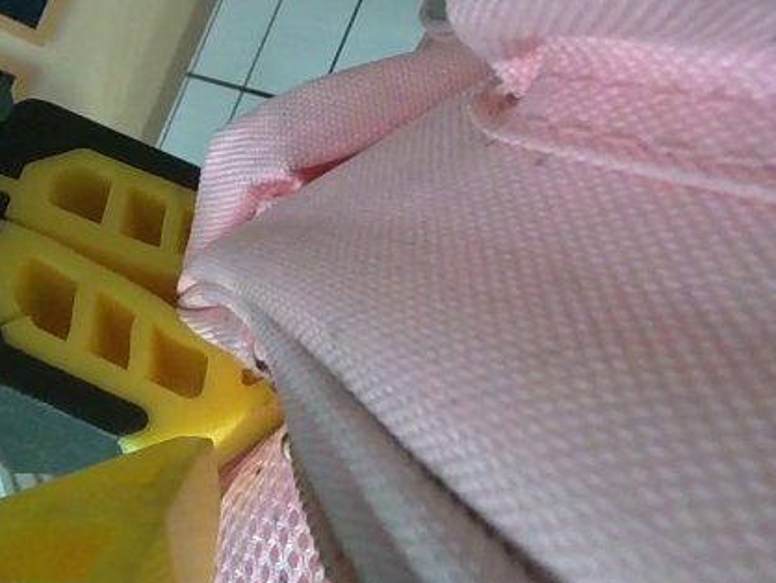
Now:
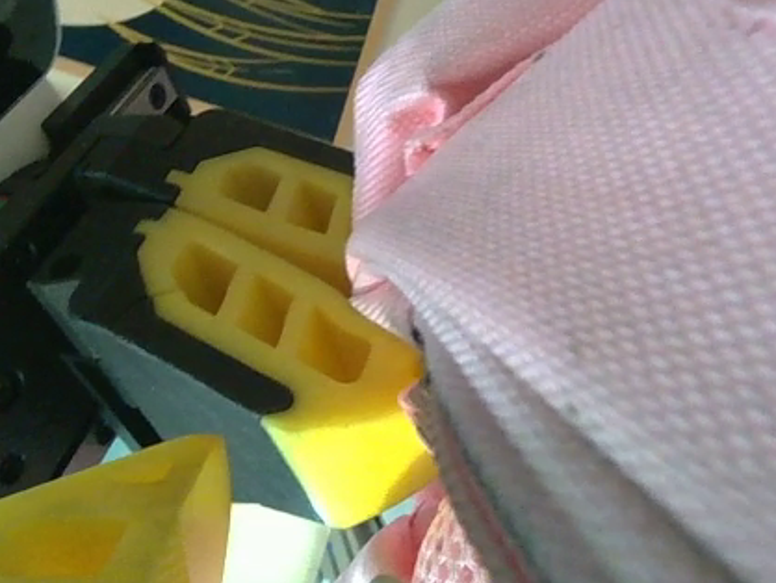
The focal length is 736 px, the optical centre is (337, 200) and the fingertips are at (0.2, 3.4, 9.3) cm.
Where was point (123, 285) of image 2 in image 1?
out of view
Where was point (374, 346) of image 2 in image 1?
[209, 358]
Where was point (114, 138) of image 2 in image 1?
out of view
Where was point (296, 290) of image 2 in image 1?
[136, 307]
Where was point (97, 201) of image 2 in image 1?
out of view
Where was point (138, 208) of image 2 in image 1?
out of view
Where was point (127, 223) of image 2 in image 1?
out of view
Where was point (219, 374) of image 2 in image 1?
[78, 401]
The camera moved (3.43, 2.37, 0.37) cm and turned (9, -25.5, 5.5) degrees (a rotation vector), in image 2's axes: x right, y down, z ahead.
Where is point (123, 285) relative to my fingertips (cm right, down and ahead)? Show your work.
Same point in image 1: out of view, so can't triangulate
Estimated depth ≈ 11.6 cm
Right of the camera = (x − centre x) × depth / focal length = (123 − 337) × 11.6 / 736 = -3.4 cm
Down from the camera = (y − centre y) × depth / focal length = (285 − 200) × 11.6 / 736 = 1.3 cm
Offset = (right, down, depth) − fingertips = (-3.4, 1.3, 11.6) − (0.2, 3.4, 9.3) = (-3.6, -2.1, 2.3) cm
Would the fingertips close on that exact spot? no
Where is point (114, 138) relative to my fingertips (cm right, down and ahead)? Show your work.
Same point in image 1: out of view, so can't triangulate
Estimated depth ≈ 14.1 cm
Right of the camera = (x − centre x) × depth / focal length = (114 − 337) × 14.1 / 736 = -4.3 cm
Down from the camera = (y − centre y) × depth / focal length = (138 − 200) × 14.1 / 736 = -1.2 cm
Offset = (right, down, depth) − fingertips = (-4.3, -1.2, 14.1) − (0.2, 3.4, 9.3) = (-4.5, -4.6, 4.8) cm
Would the fingertips close on that exact spot? no
